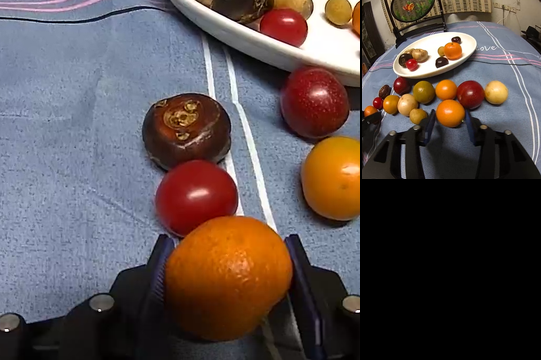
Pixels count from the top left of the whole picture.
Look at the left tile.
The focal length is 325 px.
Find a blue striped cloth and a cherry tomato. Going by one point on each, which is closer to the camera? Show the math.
Blue striped cloth: pixel (16, 88), depth ≈ 15.7 cm
Cherry tomato: pixel (197, 196), depth ≈ 11.8 cm
Depths: 11.8 < 15.7
Closer: cherry tomato
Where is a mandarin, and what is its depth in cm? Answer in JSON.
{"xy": [227, 279], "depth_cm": 8.6}
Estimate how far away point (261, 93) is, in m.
0.194
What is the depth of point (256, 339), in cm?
11.1
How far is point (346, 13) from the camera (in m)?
0.249
